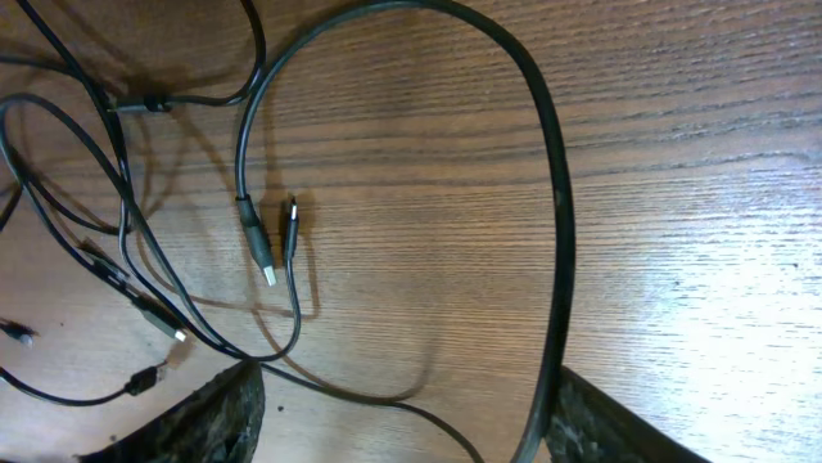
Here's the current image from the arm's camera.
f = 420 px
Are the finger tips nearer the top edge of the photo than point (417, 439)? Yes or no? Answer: Yes.
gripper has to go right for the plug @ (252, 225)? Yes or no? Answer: No
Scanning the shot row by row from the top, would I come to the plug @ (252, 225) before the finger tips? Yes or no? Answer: Yes.
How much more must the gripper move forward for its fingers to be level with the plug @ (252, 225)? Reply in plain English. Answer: Looking down the gripper's axis, the fingertips are behind the plug @ (252, 225) by 10.8 centimetres.
